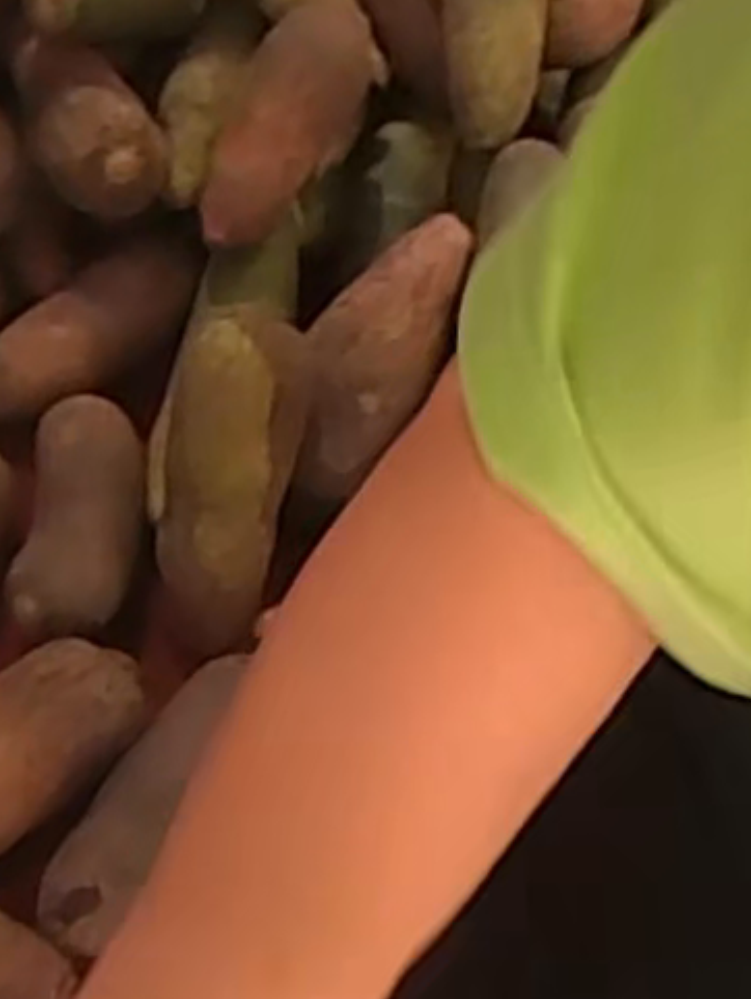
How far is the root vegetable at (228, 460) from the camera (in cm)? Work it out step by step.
Endpoints: (265, 310), (189, 643)
Physical size ≈ 17.4 cm
Apparent size = sqrt((265 - 189)^2 + (643 - 310)^2) = 342 px
Focal length ≈ 1360 px
Depth = focal length * physical size / apparent size = 1360 * 17.4 / 342 = 69.2 cm
